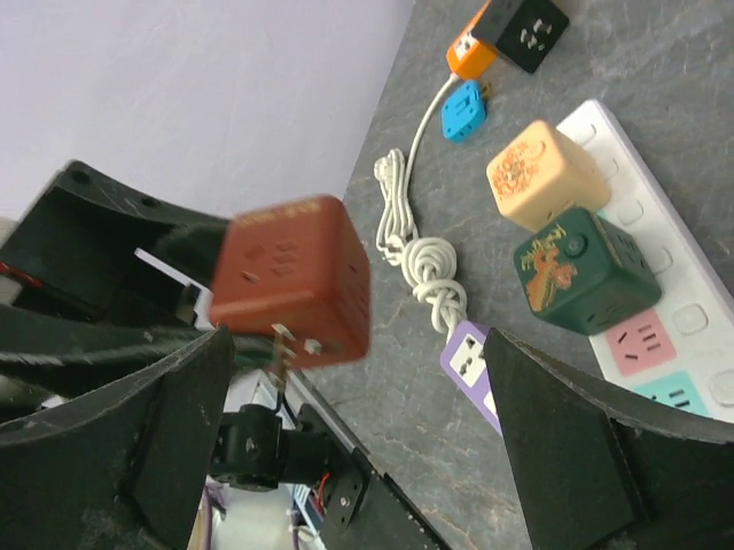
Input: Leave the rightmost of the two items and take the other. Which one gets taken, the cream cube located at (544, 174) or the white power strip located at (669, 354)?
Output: the cream cube
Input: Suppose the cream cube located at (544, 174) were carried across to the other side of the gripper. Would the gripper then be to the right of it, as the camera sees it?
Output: yes
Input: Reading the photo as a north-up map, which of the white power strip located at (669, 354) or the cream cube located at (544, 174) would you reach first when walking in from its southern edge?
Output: the white power strip
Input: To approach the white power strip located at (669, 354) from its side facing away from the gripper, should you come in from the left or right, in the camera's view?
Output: right
